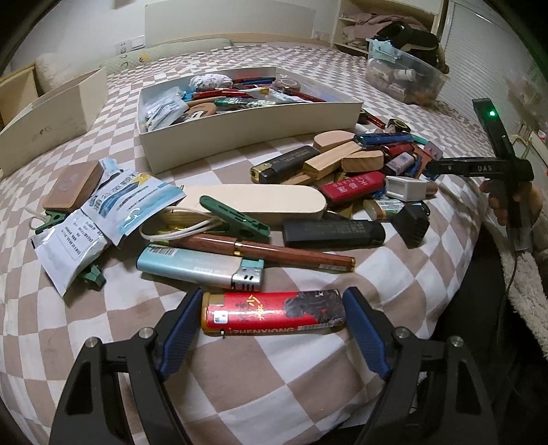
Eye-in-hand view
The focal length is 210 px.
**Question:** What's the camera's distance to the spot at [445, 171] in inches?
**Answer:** 7.7 in

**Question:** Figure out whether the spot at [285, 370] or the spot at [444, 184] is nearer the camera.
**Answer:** The spot at [285, 370]

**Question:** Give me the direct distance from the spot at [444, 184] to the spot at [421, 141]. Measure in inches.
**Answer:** 5.1 in

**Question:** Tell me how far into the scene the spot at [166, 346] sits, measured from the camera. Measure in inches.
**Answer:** 2.6 in

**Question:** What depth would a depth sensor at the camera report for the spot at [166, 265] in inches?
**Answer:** 4.5 in

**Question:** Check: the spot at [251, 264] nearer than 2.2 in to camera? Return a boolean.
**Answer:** False

